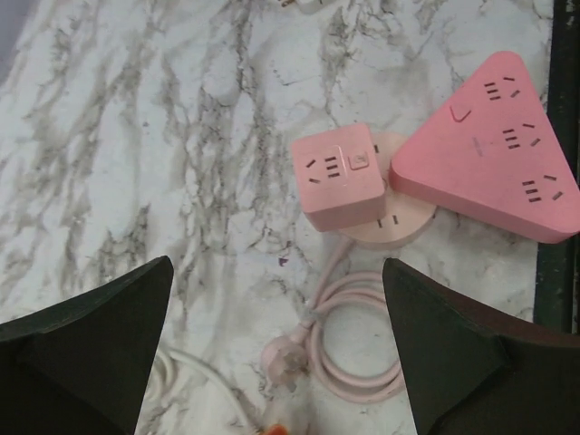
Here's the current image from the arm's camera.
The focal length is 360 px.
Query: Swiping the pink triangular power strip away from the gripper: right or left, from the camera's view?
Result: right
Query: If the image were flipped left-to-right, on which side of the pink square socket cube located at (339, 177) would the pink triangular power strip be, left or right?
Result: left
